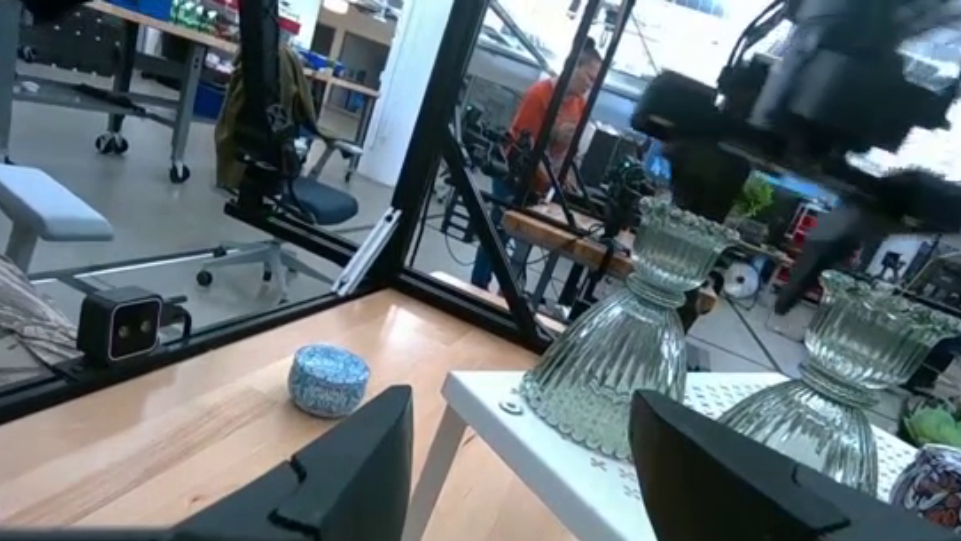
Tell me the width of the blue holder at <328, 375> in the real world. -> 5.7cm.
Find the depth of the blue holder at <328, 375>. -> 44.3cm.
